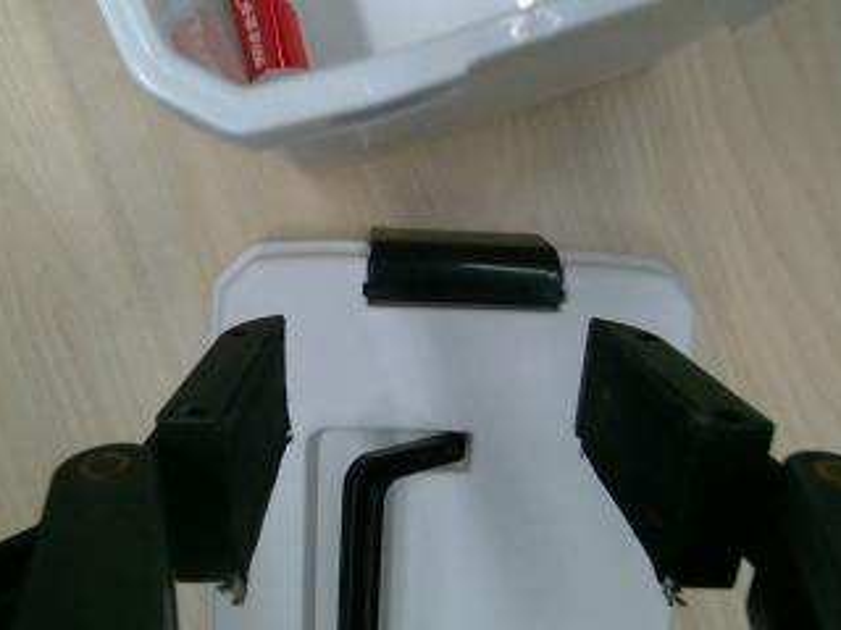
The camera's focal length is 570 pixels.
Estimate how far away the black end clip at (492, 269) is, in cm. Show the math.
True size ≈ 6.7 cm
Edge pixels: (369, 265), (561, 272)
Size in the image = √((561 - 369)² + (272 - 265)²) = 192 px
Distance = focal length · true size / size in the image = 570 · 6.7 / 192 = 19.9 cm
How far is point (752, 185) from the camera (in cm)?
22.9
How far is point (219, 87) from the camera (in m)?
0.08
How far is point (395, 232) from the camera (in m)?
0.21
